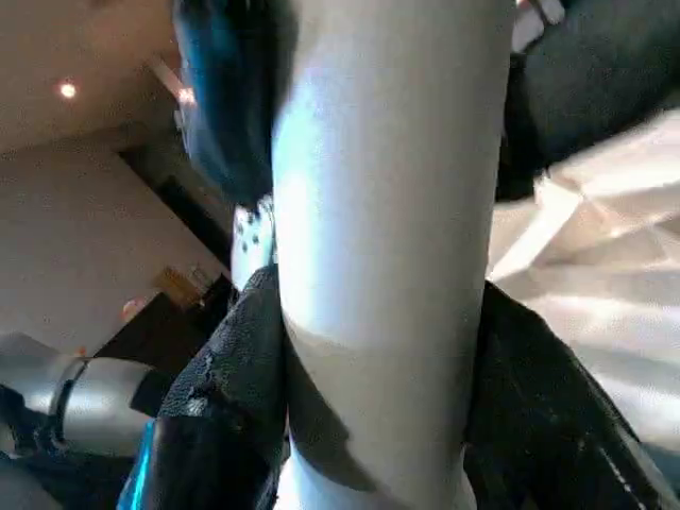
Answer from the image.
- lens-to-point (414, 390) distance (cm): 7.7
- the leg seen at (381, 267) camera distance (cm): 6.8
- camera range to point (335, 396) (cm): 7.9
- camera range to point (411, 237) (cm): 6.7
- point (396, 442) camera depth (cm): 8.0
